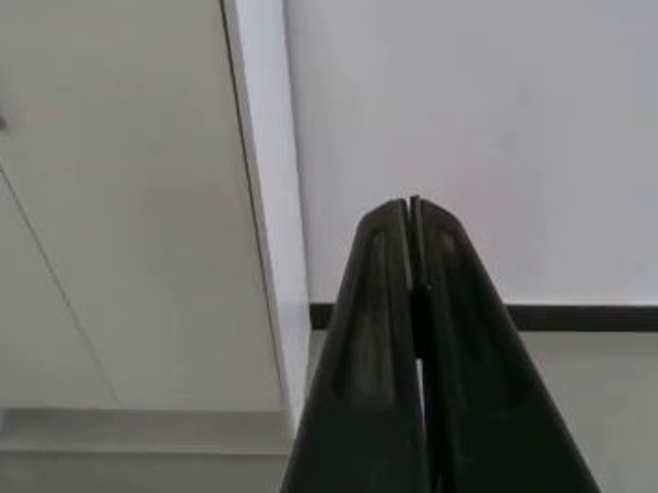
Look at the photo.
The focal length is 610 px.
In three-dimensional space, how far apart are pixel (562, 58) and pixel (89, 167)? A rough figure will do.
about 64 centimetres
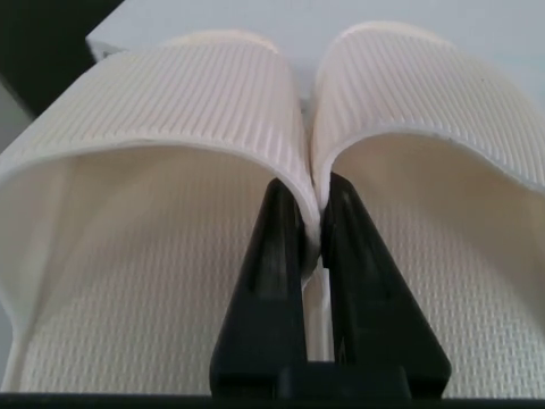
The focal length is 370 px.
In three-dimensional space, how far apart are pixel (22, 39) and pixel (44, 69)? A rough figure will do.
about 4 centimetres
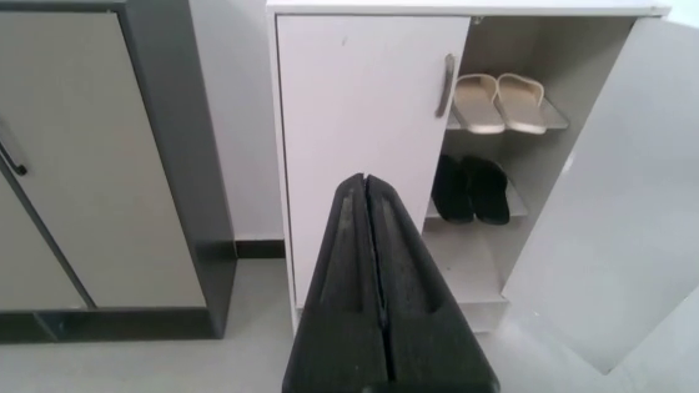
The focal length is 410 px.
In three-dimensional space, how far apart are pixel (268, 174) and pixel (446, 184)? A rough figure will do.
about 47 centimetres
